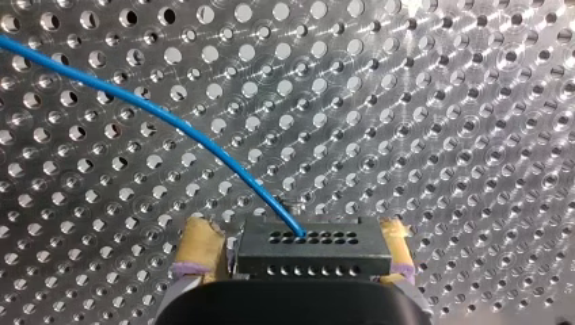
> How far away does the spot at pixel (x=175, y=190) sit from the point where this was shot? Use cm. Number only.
25.1
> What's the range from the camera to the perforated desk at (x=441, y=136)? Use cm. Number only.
24.9
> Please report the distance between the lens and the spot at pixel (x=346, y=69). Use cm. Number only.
23.0
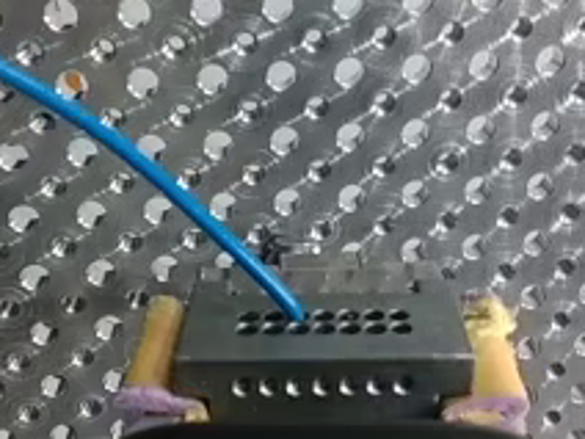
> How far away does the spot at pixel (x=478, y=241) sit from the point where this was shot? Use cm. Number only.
26.8
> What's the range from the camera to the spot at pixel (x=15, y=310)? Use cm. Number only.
26.6
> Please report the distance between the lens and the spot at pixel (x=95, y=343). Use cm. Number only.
27.2
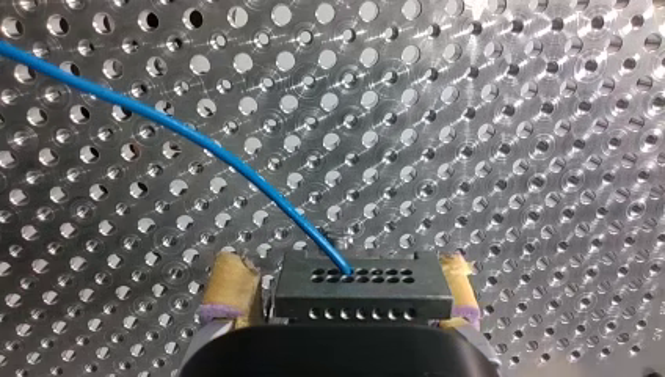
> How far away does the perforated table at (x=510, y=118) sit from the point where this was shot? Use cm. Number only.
24.1
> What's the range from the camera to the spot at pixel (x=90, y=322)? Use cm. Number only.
27.0
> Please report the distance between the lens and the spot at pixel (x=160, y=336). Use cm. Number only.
27.6
